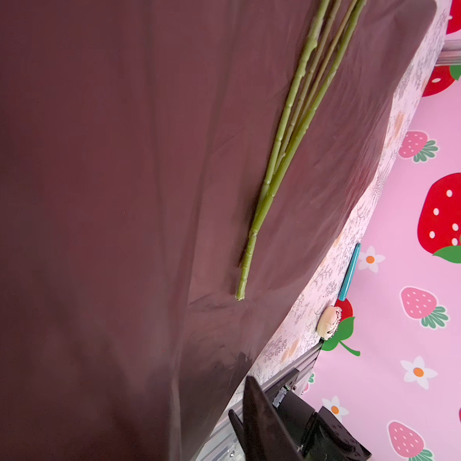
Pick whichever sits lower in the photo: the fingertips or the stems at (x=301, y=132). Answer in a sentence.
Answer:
The fingertips are lower in the photo.
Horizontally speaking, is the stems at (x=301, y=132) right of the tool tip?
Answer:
Yes
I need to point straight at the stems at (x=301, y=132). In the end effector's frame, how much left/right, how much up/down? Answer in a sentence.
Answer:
The gripper should go 0.076 m to the right and 0.069 m up.
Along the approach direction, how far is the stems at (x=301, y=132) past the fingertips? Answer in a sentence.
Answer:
It's 0.150 m.
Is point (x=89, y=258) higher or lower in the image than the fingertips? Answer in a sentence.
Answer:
In the image, point (x=89, y=258) appears higher than the fingertips.
